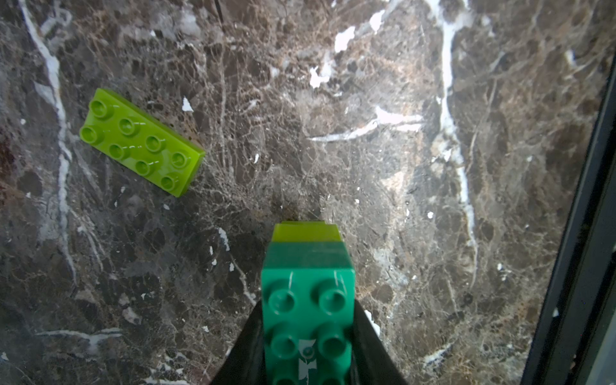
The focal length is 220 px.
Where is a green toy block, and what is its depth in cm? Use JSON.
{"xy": [118, 130], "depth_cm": 12.6}
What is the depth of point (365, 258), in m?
0.16
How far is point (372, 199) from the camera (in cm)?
14.9
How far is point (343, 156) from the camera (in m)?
0.14
